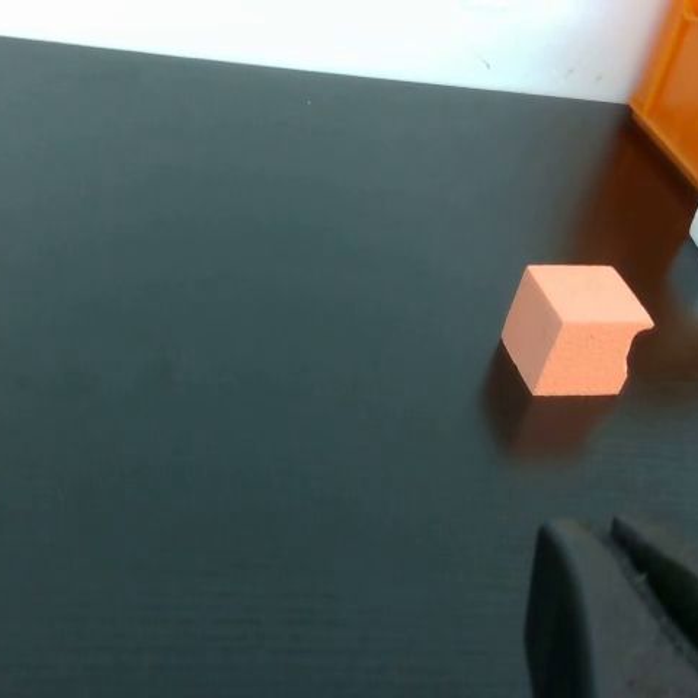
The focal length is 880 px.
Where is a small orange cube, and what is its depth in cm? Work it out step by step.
Position in the image: (575, 327)
Opposite edges: (502, 330), (643, 330)
Size in the image = 643 - 502 = 141 px
True size: about 5.5 cm
Distance from the camera = focal length * true size / size in the image = 880 * 5.5 / 141 = 34.3 cm
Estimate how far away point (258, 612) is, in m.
0.259
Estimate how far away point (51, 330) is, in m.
0.352
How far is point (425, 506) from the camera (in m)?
0.298
